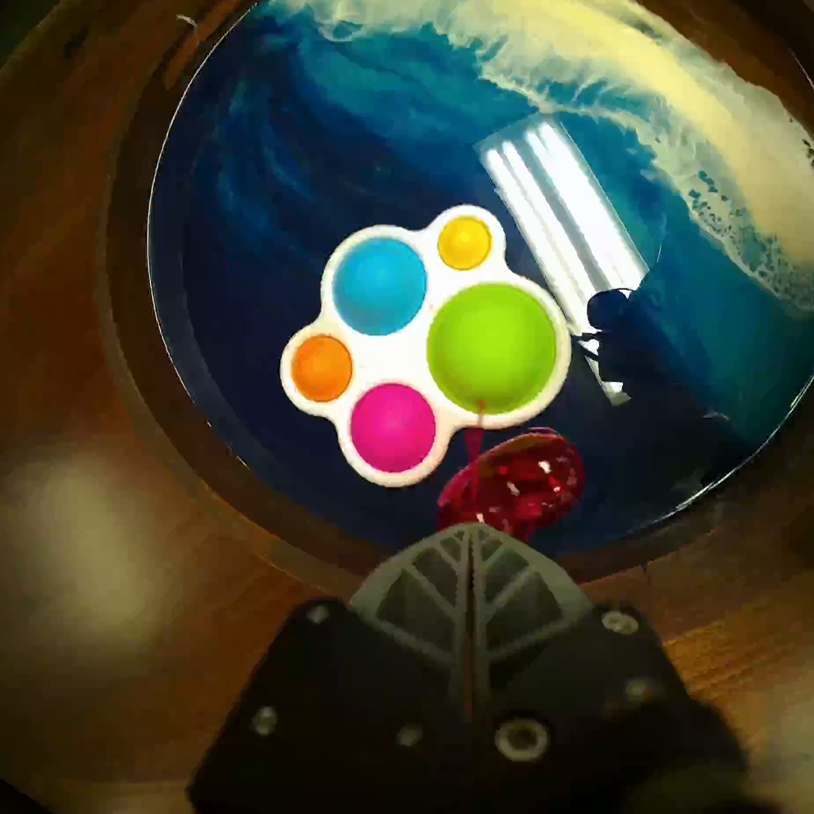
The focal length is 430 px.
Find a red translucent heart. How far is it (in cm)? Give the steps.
Location: (528, 478)
Endpoints: (486, 452), (534, 529)
Size in pixels = √((534 − 486)² + (529 − 452)²) = 91 px
Actual size ≈ 3.4 cm
Distance from the camera = focal length × actual size / size in pixels = 430 × 3.4 / 91 = 16.1 cm
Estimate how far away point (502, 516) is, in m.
0.156
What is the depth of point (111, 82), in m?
0.258
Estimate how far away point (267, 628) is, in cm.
23.9
